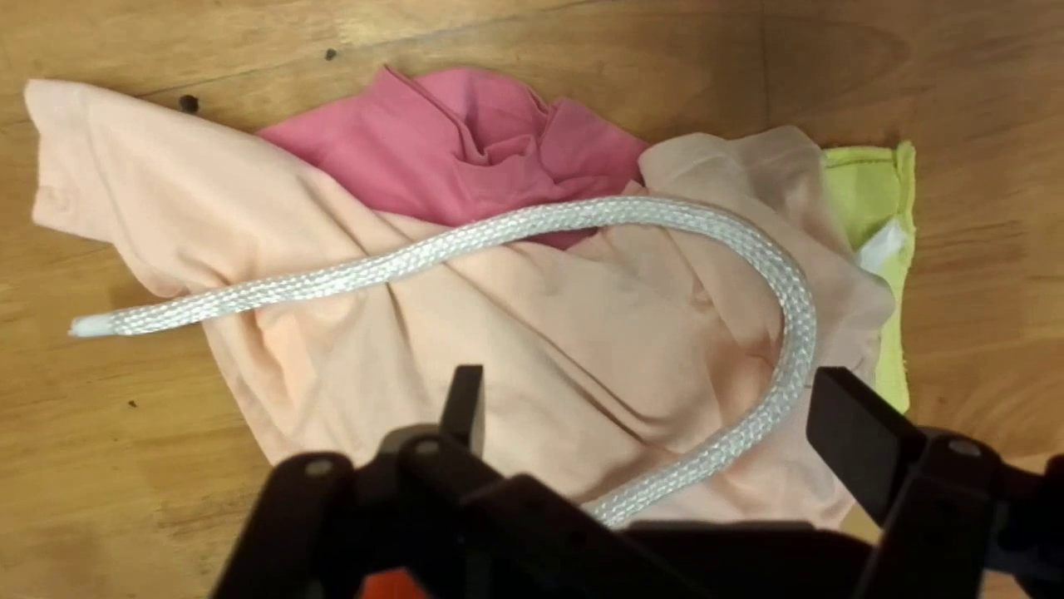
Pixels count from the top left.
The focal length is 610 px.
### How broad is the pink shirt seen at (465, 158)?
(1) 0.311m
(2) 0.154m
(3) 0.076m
3

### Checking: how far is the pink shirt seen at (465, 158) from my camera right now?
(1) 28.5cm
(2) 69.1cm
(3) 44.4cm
1

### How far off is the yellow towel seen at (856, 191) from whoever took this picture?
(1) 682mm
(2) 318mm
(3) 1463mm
2

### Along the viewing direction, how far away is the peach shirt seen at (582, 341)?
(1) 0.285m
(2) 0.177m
1

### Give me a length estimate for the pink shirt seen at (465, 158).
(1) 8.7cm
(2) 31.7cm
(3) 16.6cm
3

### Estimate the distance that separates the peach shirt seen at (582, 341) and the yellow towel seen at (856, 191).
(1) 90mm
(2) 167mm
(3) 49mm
2

